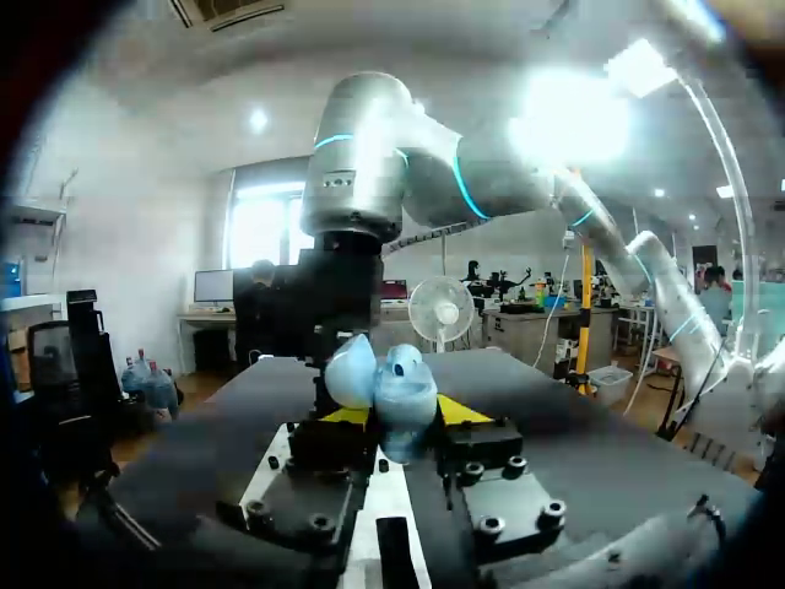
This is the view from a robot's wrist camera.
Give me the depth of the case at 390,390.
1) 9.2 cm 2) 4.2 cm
1) 9.2 cm
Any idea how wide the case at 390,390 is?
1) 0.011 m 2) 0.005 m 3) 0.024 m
3) 0.024 m
